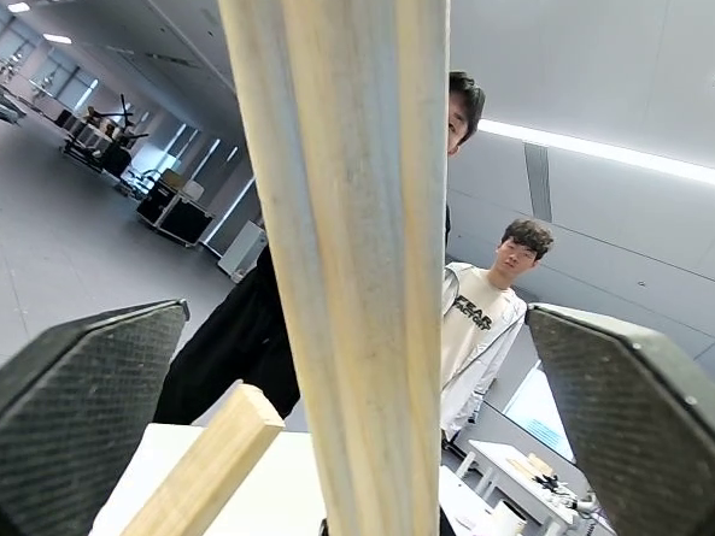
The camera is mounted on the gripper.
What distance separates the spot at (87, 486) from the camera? Estimated at 2.4in.
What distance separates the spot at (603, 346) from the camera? Estimated at 2.5in.
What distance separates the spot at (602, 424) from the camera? Estimated at 2.5in.
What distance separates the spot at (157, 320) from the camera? Estimated at 3.3in.
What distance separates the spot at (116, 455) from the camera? Estimated at 2.7in.
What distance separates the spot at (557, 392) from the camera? Estimated at 3.1in.
